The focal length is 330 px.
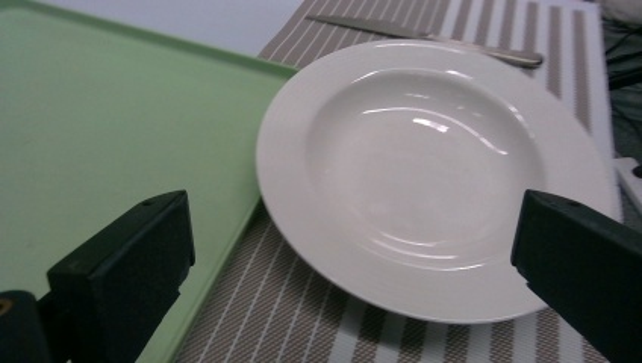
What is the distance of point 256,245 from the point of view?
0.207 m

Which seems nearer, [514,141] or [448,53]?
[514,141]

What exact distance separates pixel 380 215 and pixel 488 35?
242 millimetres

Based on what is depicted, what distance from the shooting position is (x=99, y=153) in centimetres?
24.6

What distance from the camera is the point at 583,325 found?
0.236 feet

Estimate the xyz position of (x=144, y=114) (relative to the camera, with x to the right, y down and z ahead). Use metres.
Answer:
(-0.144, -0.055, 0.268)

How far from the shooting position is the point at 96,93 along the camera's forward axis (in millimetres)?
281

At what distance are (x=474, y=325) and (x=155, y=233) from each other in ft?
0.575

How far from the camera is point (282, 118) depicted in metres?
0.223

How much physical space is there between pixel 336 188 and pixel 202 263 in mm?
97

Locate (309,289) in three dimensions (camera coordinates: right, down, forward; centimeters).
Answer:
(-0.6, 6.3, 19.1)

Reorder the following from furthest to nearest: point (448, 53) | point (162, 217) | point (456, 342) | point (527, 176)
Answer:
point (448, 53) > point (527, 176) > point (456, 342) > point (162, 217)

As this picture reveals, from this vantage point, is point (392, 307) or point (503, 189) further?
point (503, 189)

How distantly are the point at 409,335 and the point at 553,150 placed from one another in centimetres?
15.1

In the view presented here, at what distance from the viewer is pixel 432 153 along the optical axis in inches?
9.35

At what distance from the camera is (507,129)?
234 mm

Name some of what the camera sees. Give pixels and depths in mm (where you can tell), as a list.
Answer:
- striped placemat (303, 318): 182 mm
- table knife (423, 35)
- white deep plate (423, 171): 230 mm
- green tray (97, 129): 259 mm

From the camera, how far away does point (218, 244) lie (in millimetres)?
206
